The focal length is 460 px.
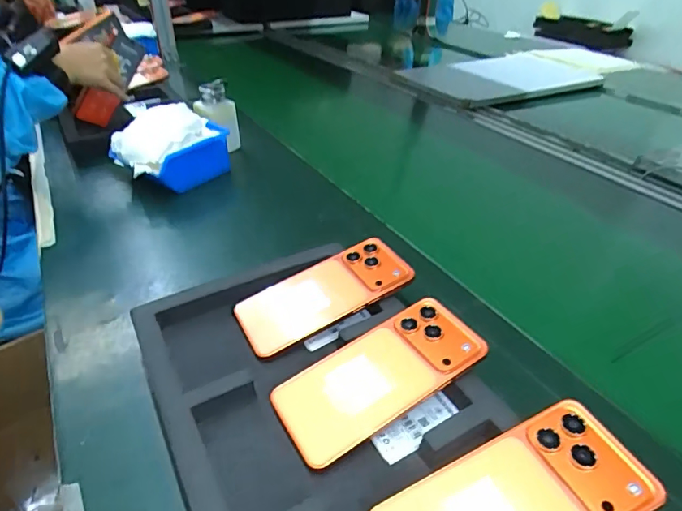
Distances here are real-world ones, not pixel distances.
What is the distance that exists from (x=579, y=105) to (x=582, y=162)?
48.4 cm

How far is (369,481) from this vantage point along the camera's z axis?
1.021 ft

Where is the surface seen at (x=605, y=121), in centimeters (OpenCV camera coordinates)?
(67.5, -34.3, 116.7)

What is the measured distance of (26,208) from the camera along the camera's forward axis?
0.858 m

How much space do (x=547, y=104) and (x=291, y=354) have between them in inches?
42.01

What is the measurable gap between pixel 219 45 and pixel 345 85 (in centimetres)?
52.3

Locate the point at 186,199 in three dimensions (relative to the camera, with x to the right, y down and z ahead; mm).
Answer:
(-220, -79, 649)

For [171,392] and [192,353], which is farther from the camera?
[192,353]

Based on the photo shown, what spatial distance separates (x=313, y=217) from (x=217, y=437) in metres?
0.372

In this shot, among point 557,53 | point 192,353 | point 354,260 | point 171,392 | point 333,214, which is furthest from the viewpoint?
point 557,53

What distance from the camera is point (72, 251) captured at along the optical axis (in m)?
0.556

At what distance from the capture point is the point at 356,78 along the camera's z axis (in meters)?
1.419

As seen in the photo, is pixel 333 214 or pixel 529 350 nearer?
pixel 529 350

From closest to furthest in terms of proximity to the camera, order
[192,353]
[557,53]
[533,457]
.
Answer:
[533,457]
[192,353]
[557,53]

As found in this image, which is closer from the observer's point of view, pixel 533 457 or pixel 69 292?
pixel 533 457

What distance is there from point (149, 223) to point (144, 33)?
2.795 ft

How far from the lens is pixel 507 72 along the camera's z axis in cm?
134.9

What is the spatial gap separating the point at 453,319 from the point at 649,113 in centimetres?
107.5

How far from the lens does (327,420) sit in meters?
0.332

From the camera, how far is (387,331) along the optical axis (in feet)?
1.277

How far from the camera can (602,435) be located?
0.294 metres

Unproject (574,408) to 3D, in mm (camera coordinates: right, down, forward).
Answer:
(158, 104, 309)

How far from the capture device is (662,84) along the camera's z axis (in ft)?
4.249
